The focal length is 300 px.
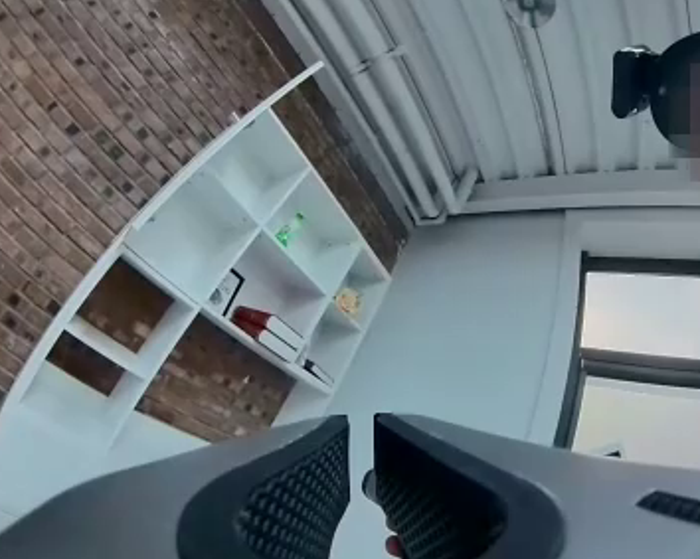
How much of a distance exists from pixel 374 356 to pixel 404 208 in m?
1.080

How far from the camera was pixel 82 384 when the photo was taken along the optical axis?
2.477 ft

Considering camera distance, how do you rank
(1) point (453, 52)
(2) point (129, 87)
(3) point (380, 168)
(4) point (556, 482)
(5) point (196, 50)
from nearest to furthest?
(4) point (556, 482) < (2) point (129, 87) < (5) point (196, 50) < (1) point (453, 52) < (3) point (380, 168)

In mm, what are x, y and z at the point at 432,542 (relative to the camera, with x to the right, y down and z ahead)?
(25, 81, 74)

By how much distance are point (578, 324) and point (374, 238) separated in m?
1.285

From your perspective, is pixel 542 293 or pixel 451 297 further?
pixel 451 297

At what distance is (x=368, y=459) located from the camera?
48.88 inches

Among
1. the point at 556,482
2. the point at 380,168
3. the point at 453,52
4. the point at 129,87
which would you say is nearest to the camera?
the point at 556,482

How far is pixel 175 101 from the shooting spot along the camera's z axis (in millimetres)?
957

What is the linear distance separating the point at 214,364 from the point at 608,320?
6.709 ft

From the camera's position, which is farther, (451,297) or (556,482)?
(451,297)

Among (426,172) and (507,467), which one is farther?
(426,172)

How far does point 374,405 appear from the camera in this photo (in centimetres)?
142.0

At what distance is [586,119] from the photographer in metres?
1.250

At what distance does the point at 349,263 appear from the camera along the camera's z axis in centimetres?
128.2

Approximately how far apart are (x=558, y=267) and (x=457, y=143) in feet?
3.355

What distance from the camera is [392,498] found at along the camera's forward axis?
95 millimetres

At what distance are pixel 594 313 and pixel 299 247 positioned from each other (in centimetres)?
169.6

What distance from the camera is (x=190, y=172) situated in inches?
29.49

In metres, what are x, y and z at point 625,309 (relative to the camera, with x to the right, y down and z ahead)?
(1.587, 0.181, 1.359)

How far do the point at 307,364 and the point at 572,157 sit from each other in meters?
1.854

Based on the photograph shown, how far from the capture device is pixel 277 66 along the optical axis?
4.219 feet

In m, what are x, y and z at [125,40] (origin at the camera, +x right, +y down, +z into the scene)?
(-0.839, -0.888, 0.768)
